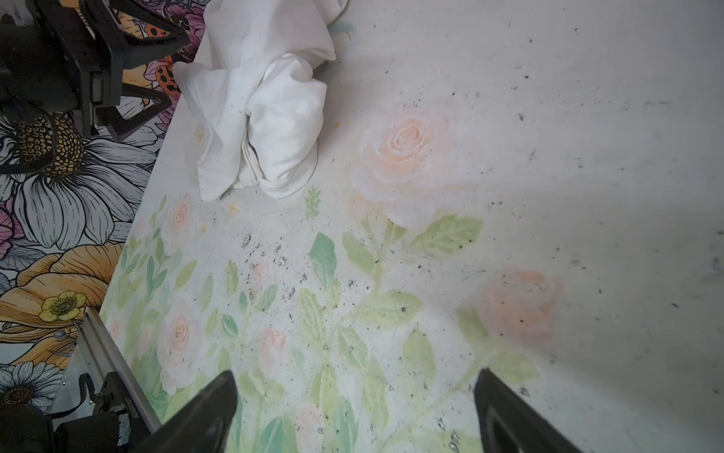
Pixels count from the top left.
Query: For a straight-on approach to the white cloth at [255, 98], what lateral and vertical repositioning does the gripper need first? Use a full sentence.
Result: The sideways and vertical offset from the gripper's axis to the white cloth is 8.5 centimetres left and 8.9 centimetres up.
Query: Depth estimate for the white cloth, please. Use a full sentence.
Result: The photo places the white cloth at a depth of 21.9 centimetres.
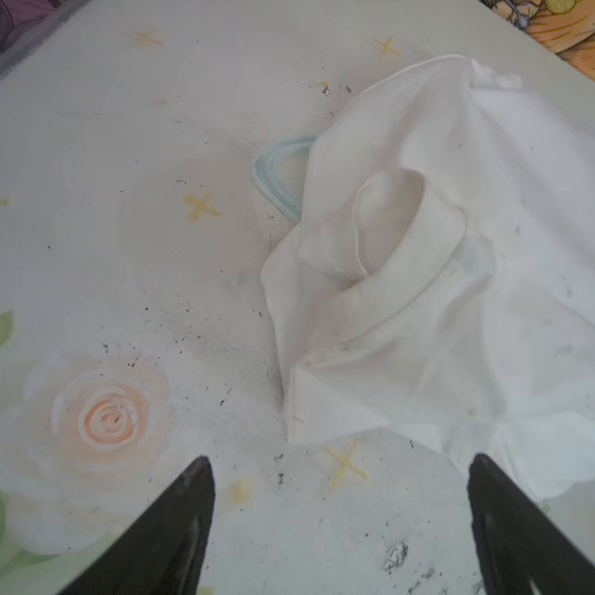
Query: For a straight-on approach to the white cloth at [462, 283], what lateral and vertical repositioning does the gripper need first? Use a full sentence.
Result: The sideways and vertical offset from the gripper's axis to the white cloth is 6.1 centimetres right and 1.4 centimetres up.
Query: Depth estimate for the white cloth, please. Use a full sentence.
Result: The photo places the white cloth at a depth of 16.8 centimetres.
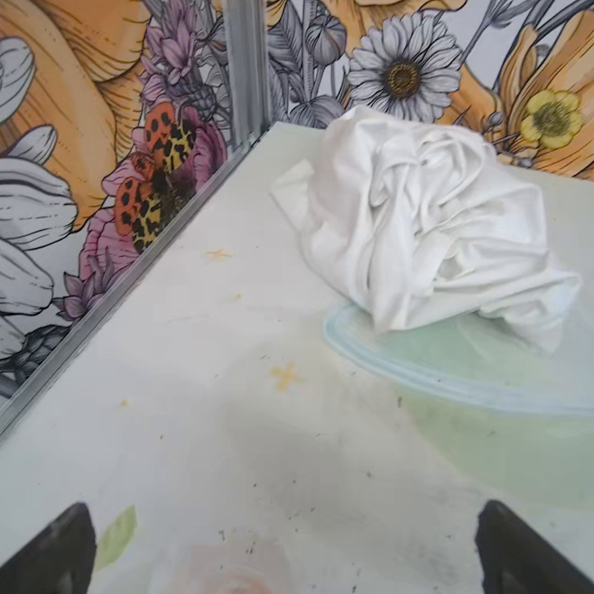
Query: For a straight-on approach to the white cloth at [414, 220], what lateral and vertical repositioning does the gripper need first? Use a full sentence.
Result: The sideways and vertical offset from the gripper's axis to the white cloth is 9.0 centimetres right and 1.6 centimetres up.
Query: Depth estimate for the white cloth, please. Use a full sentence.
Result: The photo places the white cloth at a depth of 27.1 centimetres.
